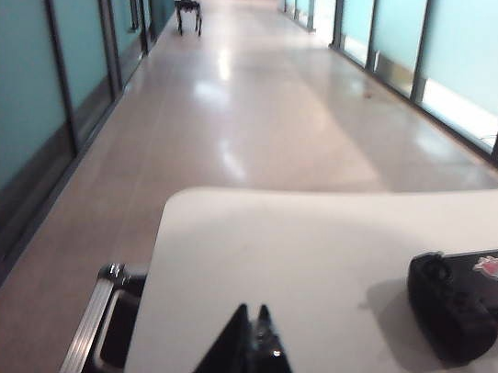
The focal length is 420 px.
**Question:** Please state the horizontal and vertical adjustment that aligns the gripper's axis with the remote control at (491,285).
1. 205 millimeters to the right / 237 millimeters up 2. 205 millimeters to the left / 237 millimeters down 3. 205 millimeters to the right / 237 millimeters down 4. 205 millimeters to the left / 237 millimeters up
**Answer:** 3.

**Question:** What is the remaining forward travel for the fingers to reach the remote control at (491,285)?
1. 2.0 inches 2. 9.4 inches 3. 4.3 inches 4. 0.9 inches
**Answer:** 2.

